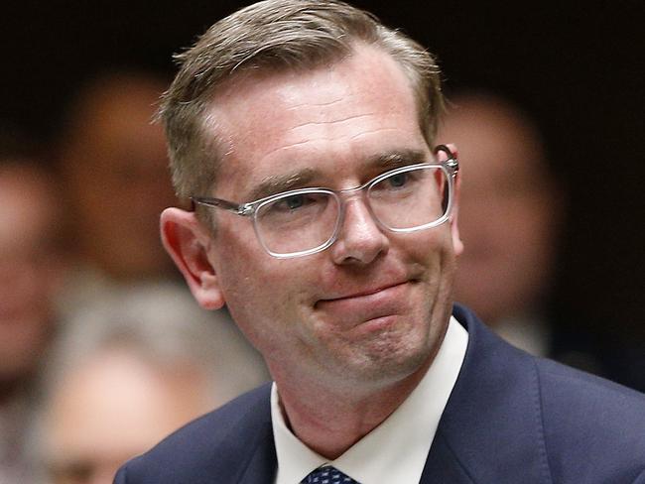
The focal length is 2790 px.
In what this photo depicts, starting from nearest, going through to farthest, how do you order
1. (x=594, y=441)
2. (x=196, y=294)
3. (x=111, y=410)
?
1. (x=594, y=441)
2. (x=196, y=294)
3. (x=111, y=410)

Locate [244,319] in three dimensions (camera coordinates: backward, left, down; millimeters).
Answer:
(-5633, 157, 157)

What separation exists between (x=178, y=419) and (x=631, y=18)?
2368 millimetres

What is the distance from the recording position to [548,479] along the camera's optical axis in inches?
194

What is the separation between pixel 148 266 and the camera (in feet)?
31.0

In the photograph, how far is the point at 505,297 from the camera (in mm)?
9055

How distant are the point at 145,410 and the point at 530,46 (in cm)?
221

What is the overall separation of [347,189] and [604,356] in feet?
12.5

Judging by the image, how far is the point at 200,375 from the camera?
8945mm

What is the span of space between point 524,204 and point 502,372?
3875 mm

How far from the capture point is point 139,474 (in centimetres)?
612

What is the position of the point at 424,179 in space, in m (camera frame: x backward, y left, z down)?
(-5.46, -0.20, -0.12)

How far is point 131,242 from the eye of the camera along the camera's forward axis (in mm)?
9562

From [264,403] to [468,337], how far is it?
0.66 metres

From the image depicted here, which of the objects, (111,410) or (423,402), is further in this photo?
(111,410)

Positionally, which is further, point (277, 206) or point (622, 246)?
point (622, 246)

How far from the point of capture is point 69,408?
8.93 m

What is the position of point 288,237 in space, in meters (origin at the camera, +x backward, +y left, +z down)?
(-5.32, 0.07, -0.01)

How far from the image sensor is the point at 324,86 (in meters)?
5.37

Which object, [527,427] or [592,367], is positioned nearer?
[527,427]

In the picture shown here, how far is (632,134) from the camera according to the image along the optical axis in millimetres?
9781

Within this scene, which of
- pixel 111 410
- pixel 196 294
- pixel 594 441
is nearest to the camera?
pixel 594 441

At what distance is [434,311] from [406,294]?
11 centimetres
